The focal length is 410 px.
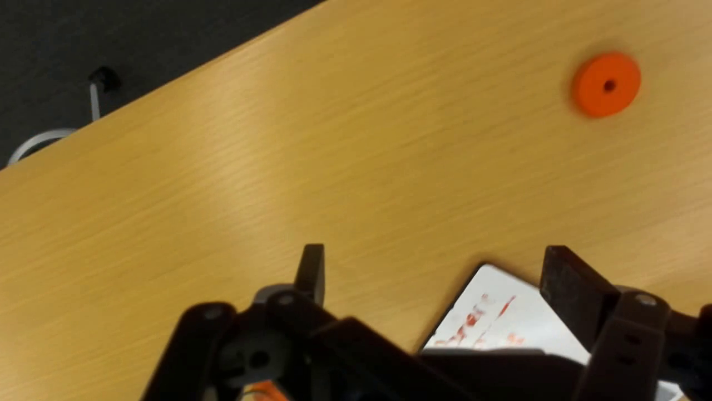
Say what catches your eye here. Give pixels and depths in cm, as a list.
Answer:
- whiteboard (517, 312): 31.1 cm

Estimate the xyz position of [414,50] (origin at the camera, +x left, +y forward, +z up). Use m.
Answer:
(-0.036, 0.259, 0.097)

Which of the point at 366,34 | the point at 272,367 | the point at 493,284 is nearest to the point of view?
the point at 272,367

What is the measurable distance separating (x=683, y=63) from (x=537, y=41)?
90mm

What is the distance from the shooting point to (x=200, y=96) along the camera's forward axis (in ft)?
0.914

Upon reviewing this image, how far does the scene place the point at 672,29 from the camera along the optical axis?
244 millimetres

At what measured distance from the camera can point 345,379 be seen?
0.085 m

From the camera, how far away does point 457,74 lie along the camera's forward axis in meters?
0.262

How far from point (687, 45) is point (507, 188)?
0.433ft

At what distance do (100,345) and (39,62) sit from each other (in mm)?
1440

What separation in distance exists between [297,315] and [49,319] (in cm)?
35.4

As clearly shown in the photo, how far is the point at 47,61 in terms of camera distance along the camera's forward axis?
1.362 metres

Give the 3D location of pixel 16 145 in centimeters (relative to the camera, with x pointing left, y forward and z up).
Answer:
(122.6, 147.3, 20.9)

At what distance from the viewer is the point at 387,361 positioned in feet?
0.277

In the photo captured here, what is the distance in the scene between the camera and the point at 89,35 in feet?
4.336

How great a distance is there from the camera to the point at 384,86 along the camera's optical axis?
0.879ft

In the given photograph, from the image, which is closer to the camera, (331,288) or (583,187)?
(583,187)

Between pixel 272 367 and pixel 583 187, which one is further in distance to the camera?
pixel 583 187
